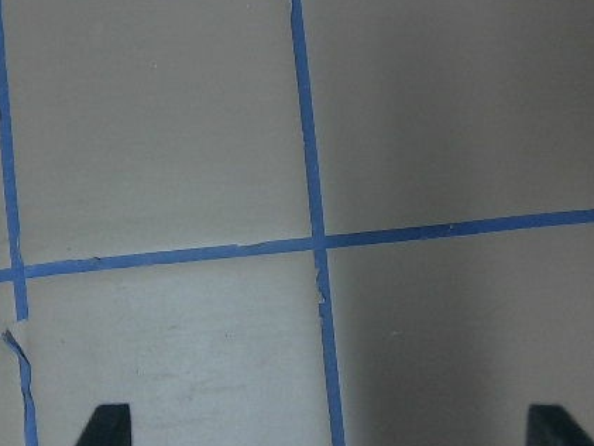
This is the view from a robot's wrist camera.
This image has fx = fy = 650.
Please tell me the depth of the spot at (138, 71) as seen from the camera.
0.509 meters.
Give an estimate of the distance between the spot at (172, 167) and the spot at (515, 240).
0.271 meters.
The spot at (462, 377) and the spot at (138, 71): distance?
0.346 meters.
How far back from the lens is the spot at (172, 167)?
0.511 meters.
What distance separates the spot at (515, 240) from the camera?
0.505 meters.
